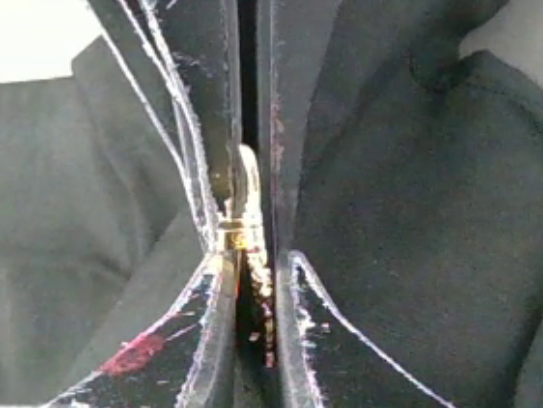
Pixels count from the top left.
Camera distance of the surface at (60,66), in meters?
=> Approx. 0.342 meters.
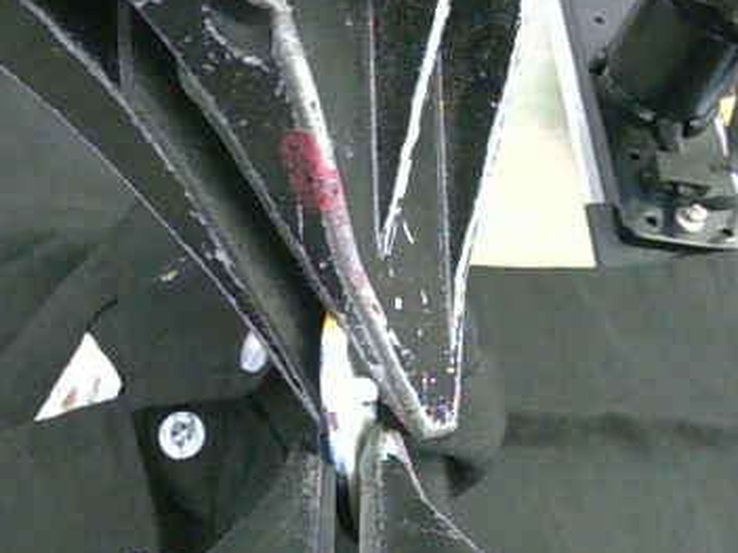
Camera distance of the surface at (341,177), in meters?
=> Approx. 0.122 meters.
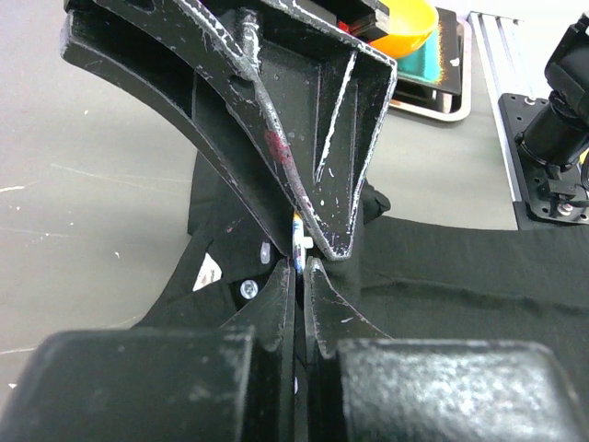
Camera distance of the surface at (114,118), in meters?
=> Approx. 0.392 meters.
